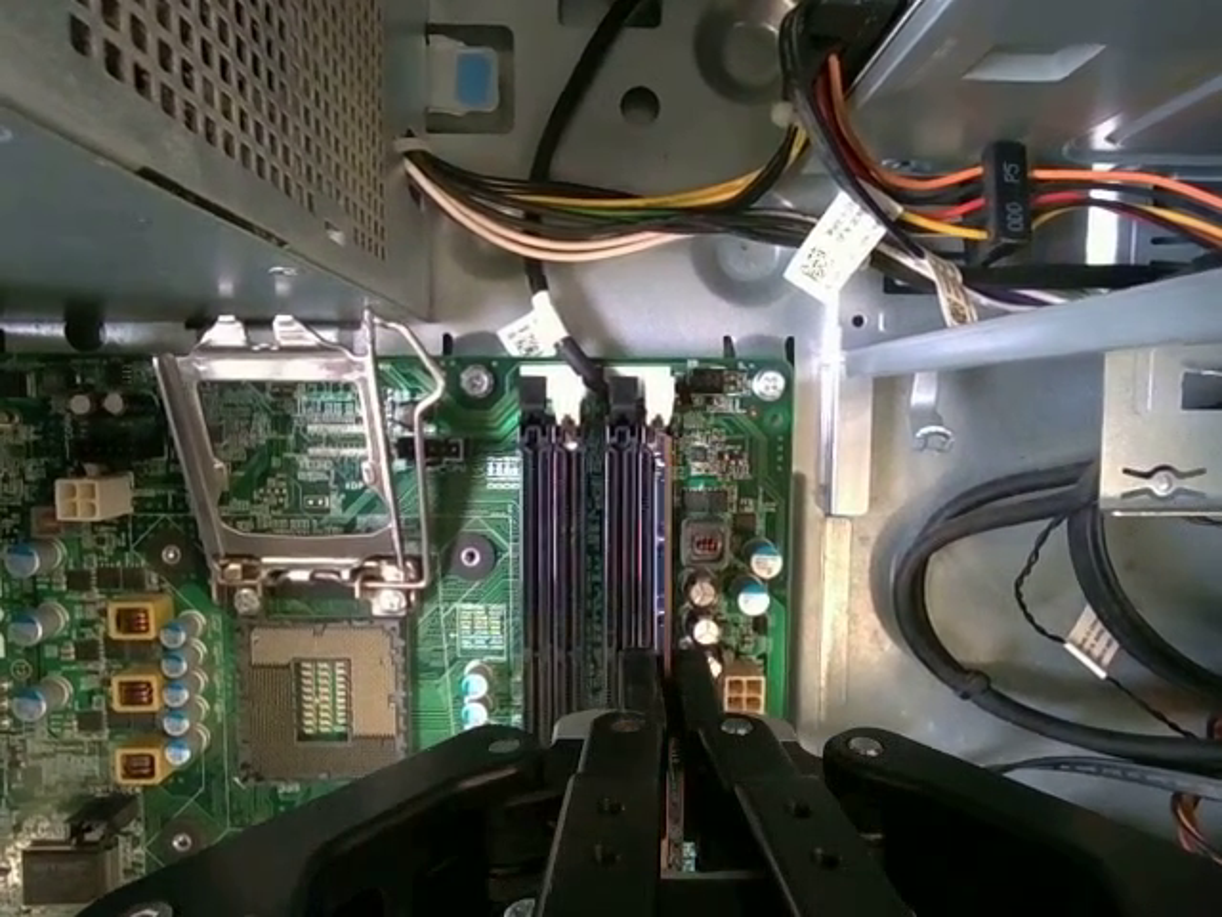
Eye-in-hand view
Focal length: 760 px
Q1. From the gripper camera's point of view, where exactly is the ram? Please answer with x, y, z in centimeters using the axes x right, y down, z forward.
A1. 1.1, 2.5, 17.7

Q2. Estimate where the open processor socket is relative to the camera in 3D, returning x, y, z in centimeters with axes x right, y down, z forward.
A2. -7.5, 5.8, 19.0

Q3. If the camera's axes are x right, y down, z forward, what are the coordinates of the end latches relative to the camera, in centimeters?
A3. 0.4, -1.6, 16.7

